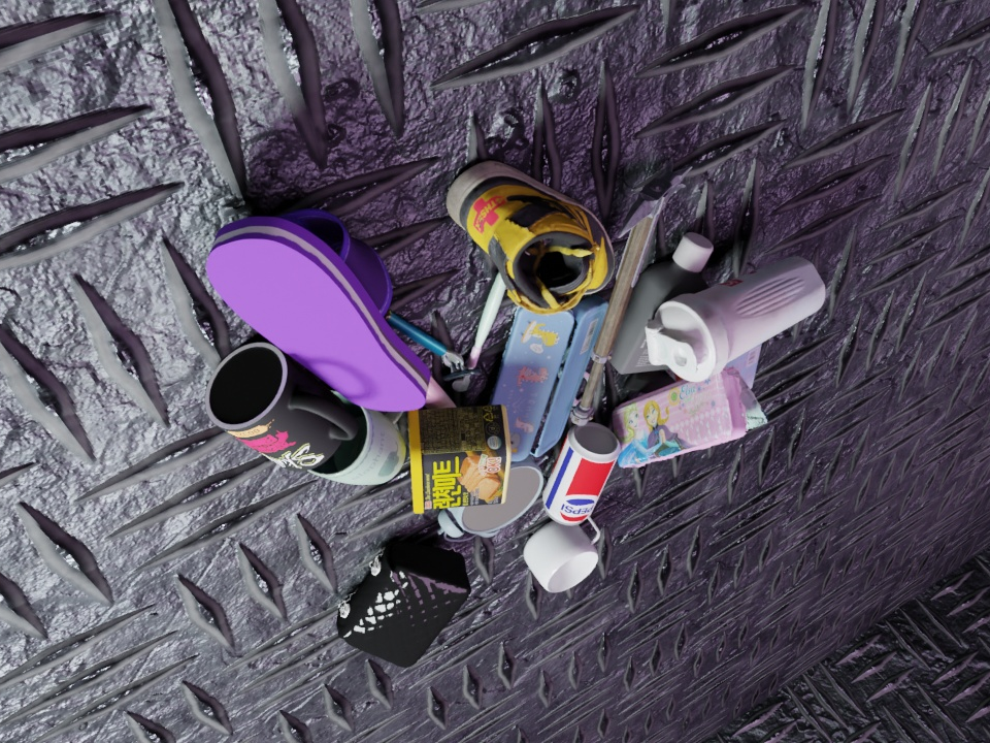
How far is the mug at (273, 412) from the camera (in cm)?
82.9
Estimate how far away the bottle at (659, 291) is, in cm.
108.8
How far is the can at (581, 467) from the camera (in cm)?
122.5
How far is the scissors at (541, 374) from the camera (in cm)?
110.0
